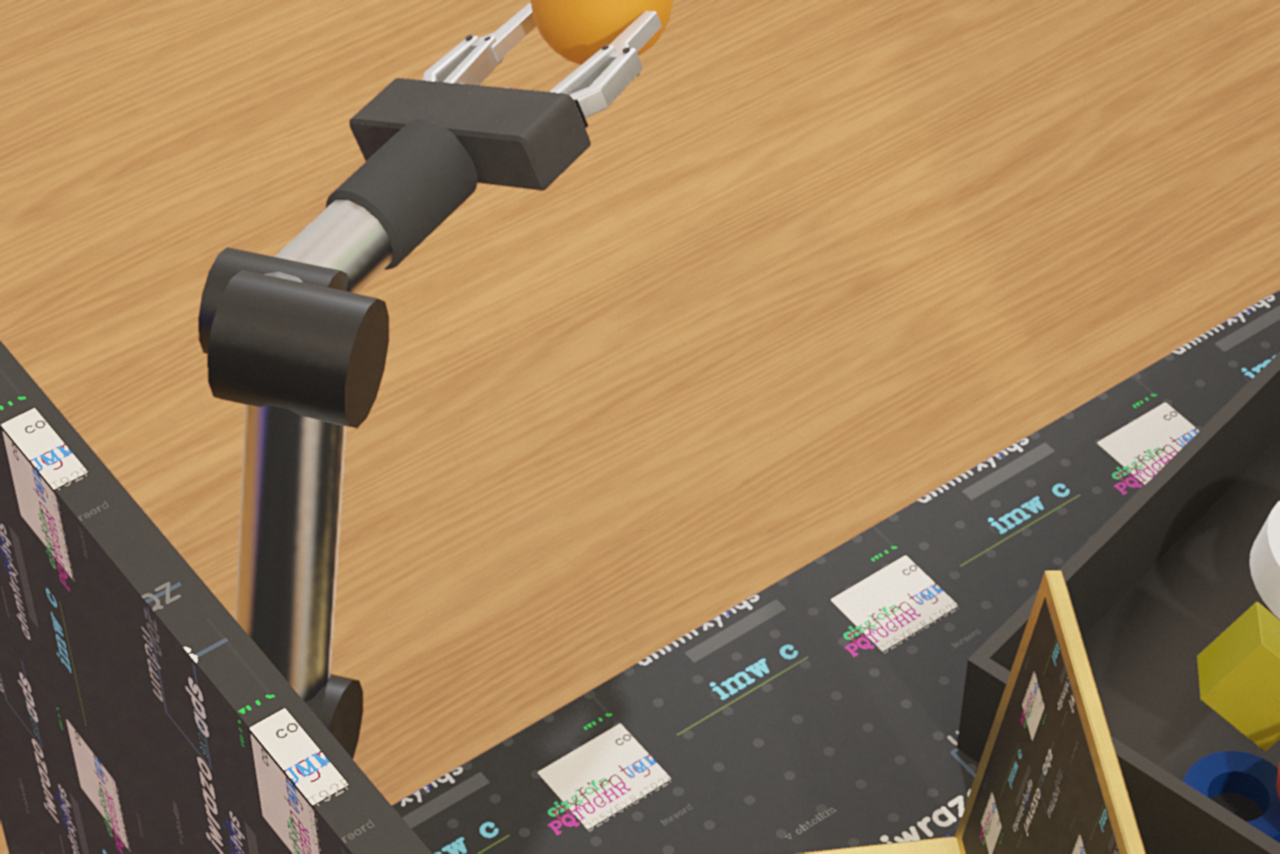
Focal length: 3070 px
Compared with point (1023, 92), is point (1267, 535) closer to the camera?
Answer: yep
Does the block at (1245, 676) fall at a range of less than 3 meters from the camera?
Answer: yep
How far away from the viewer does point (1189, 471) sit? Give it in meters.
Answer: 1.67 meters
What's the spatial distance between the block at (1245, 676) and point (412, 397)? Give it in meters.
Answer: 1.53 meters
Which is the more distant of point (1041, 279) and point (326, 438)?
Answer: point (1041, 279)
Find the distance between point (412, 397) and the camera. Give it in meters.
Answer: 2.97 meters
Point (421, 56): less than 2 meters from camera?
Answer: nope
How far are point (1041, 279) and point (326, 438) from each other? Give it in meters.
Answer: 1.85 meters
